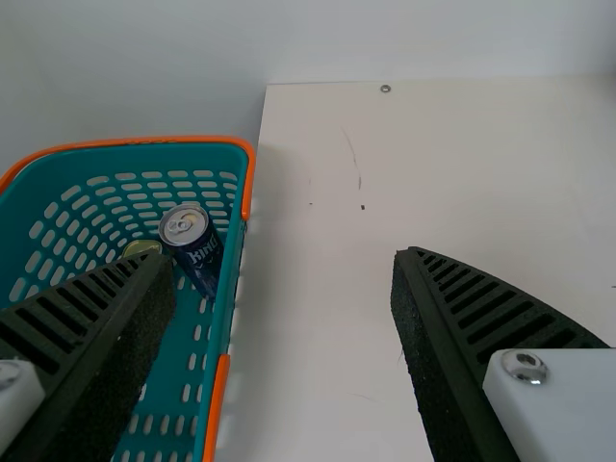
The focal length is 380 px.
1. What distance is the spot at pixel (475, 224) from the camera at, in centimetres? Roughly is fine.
40 cm.
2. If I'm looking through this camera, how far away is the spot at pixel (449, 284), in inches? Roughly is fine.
4 in.
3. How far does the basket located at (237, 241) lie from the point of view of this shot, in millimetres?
338 mm.
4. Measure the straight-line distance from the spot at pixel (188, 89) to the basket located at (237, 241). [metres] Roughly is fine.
0.33 m.
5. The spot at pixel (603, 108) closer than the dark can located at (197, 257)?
Nope.
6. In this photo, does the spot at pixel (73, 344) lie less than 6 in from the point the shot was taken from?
Yep.
